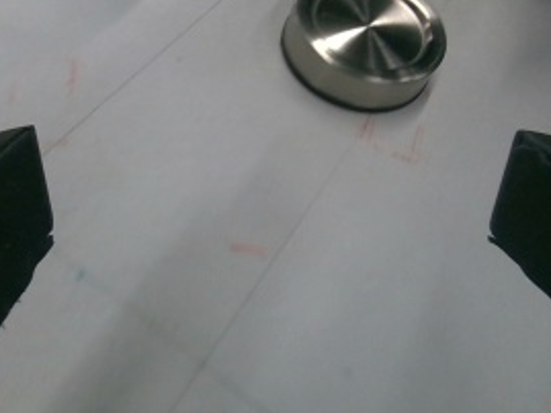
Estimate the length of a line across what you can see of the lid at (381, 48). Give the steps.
Real size ≈ 6.7 cm
Edges: (293, 5), (430, 73)
Apparent size = sqrt((430 - 293)^2 + (73 - 5)^2) = 153 px
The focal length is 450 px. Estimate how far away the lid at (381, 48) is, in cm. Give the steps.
Distance from the camera = focal length * real size / apparent size = 450 * 6.7 / 153 = 19.7 cm
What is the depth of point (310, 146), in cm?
18.5
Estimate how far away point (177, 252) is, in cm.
15.5
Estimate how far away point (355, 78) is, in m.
0.182
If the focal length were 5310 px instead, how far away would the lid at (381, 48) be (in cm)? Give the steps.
Distance from the camera = focal length * real size / apparent size = 5310 * 6.7 / 153 = 232.5 cm
